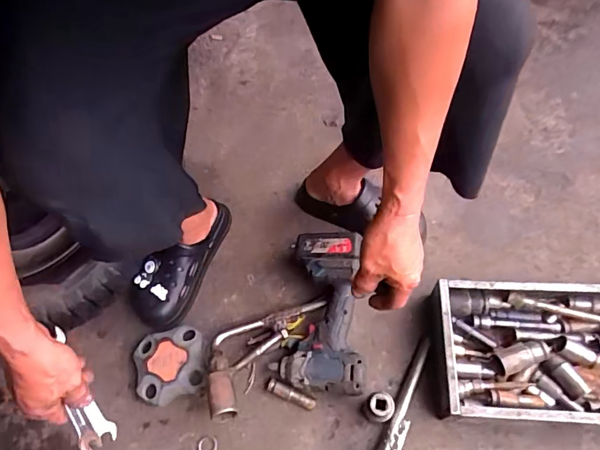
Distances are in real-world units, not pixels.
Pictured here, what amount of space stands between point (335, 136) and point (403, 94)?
55.5 cm

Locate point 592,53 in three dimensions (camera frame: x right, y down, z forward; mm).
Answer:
(724, -426, 1088)

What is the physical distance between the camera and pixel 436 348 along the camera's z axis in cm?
73.0

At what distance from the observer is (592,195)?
0.864 m

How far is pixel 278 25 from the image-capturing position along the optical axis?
1087 mm

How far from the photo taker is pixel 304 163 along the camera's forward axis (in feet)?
2.953

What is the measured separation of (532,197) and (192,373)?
2.318 ft

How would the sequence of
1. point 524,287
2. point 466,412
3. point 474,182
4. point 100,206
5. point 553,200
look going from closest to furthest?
point 100,206, point 474,182, point 466,412, point 524,287, point 553,200

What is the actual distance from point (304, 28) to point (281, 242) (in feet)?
1.878

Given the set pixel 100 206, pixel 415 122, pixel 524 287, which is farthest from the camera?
pixel 524 287

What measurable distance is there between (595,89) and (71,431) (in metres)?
1.289

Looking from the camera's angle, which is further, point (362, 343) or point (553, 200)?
point (553, 200)

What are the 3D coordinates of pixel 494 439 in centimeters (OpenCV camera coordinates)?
(28.8, 31.7, 65.1)

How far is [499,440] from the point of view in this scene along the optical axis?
651 millimetres

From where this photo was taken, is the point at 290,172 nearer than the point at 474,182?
No

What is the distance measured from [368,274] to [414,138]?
0.489ft

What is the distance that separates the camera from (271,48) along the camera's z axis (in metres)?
1.068

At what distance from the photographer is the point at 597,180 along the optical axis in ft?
2.901

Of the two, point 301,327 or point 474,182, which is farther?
point 301,327

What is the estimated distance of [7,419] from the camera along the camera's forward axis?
709 mm

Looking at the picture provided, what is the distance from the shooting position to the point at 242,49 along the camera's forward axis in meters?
1.065

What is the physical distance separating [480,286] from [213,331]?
445 millimetres

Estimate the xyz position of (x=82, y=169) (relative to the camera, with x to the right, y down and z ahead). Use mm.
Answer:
(-204, -52, 415)
